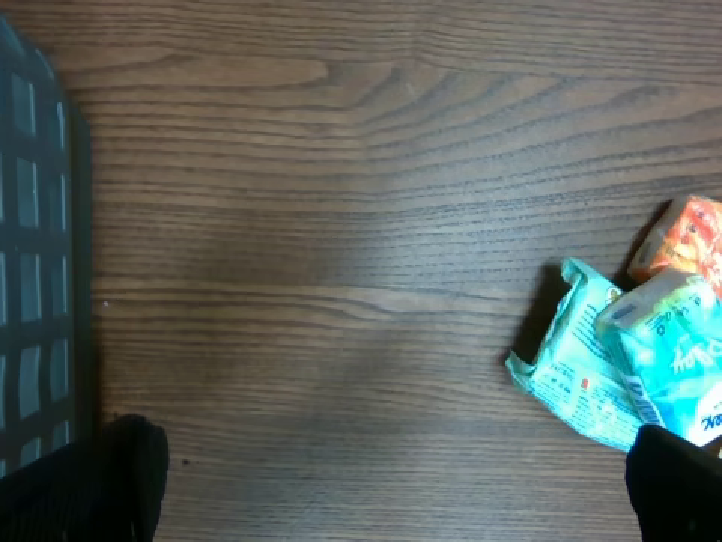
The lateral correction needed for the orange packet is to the right.
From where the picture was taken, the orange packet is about 9.9 in away.
